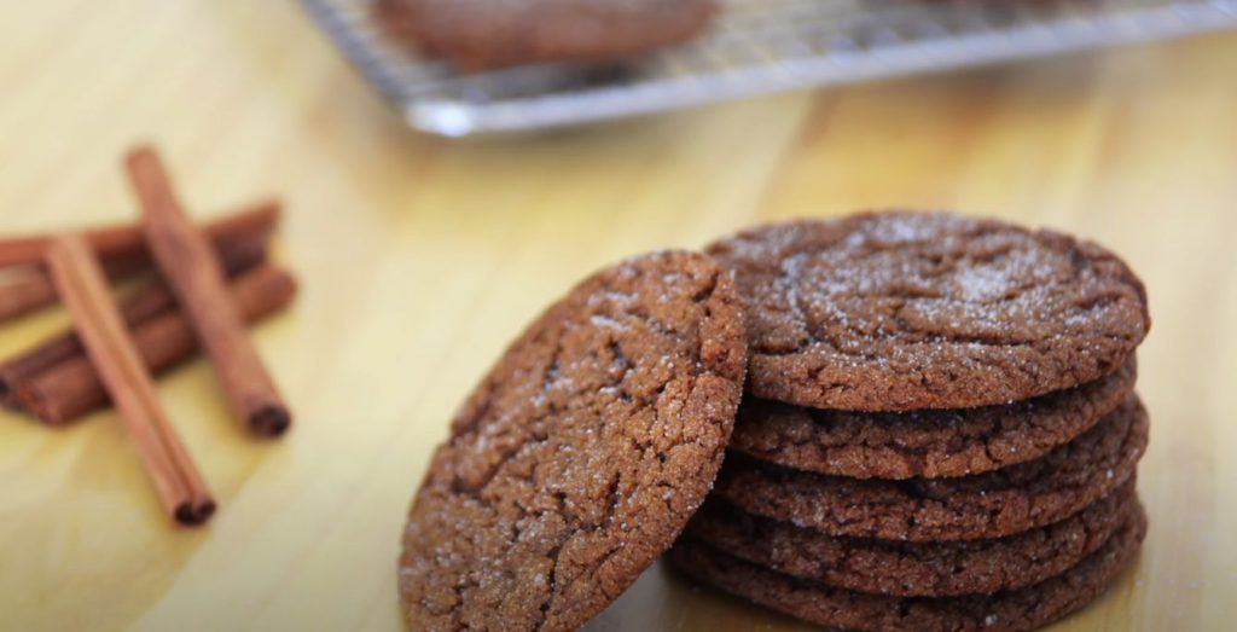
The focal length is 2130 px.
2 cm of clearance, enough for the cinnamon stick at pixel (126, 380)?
Yes.
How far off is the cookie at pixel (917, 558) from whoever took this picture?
It's roughly 0.344 m from the lens.
